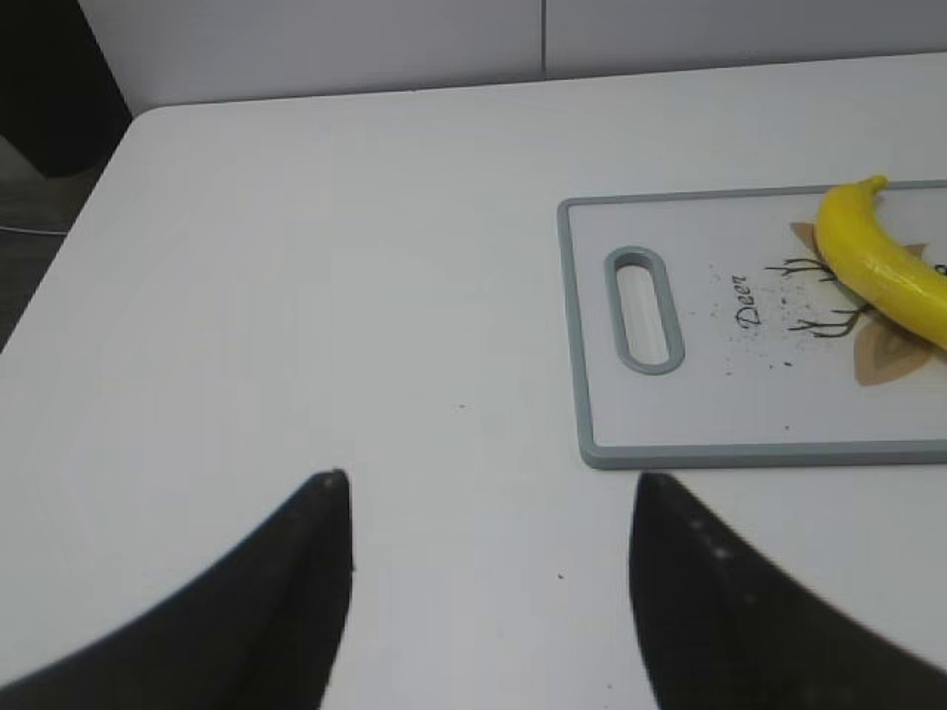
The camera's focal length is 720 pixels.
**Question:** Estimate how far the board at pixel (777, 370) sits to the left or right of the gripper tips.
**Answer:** Right by 17.0 centimetres.

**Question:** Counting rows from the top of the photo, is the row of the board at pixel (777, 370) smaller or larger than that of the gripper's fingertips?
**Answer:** Smaller.

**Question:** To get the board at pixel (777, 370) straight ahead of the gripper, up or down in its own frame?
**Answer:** Down.

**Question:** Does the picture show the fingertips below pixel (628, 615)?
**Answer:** No.

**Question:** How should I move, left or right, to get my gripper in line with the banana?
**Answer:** Right.

